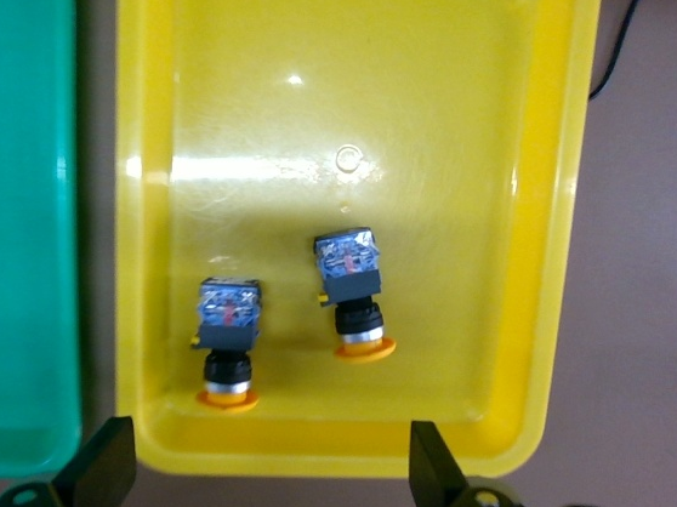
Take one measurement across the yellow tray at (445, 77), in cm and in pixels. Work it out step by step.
Physical size ≈ 26.6 cm
Edge pixels: (118, 222), (570, 222)
Size in pixels = 570 - 118 = 452 px
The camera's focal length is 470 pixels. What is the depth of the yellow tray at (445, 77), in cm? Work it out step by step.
Depth = focal length · physical size / size in pixels = 470 · 26.6 / 452 = 27.7 cm
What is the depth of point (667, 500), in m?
0.34
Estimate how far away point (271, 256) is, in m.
0.30
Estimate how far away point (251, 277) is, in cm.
30.2
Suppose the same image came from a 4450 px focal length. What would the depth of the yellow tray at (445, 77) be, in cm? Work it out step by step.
Depth = focal length · physical size / size in pixels = 4450 · 26.6 / 452 = 261.9 cm
